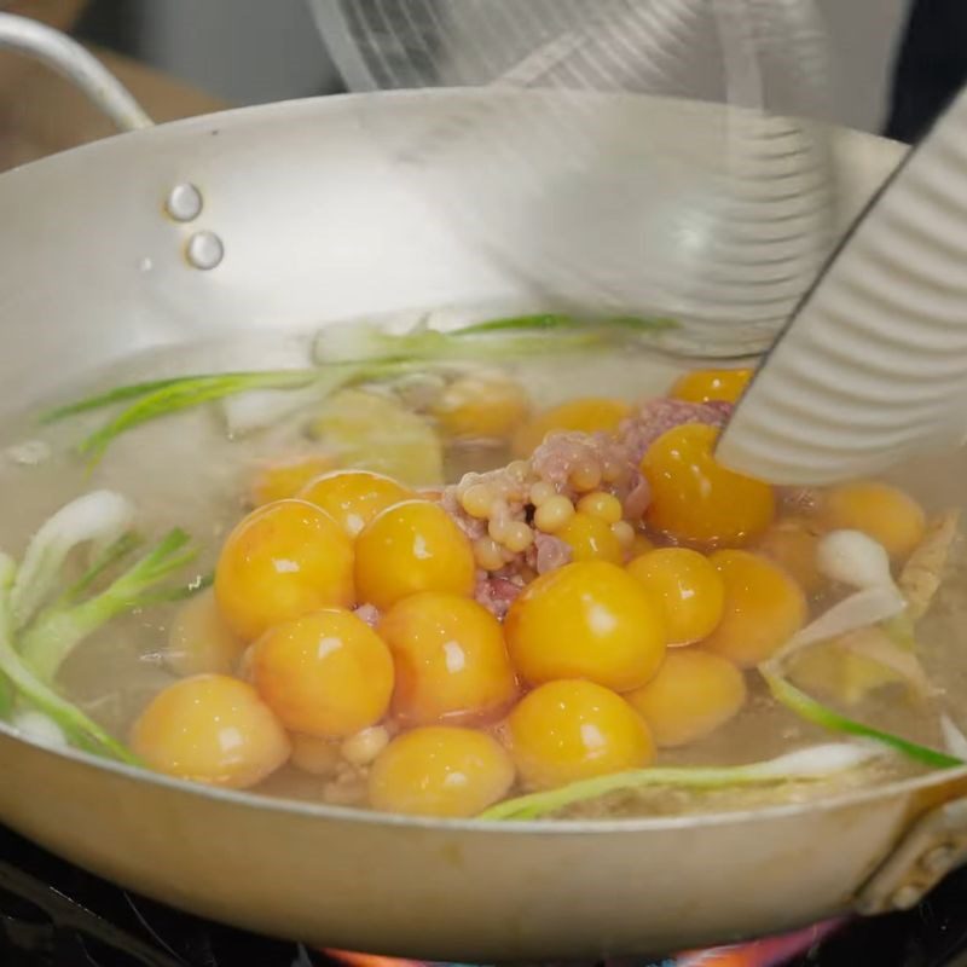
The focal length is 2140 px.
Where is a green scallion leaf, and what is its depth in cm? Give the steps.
Location: (189, 400)
Edges: (80, 444), (317, 371)
Size in pixels = sqrt((317 - 80)**2 + (444 - 371)**2) = 248 px
Actual size ~ 5.8 cm
Distance = focal length * actual size / size in pixels = 2140 * 5.8 / 248 = 50.0 cm
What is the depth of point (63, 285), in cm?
50.9
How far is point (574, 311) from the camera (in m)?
0.536
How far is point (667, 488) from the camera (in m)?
0.437
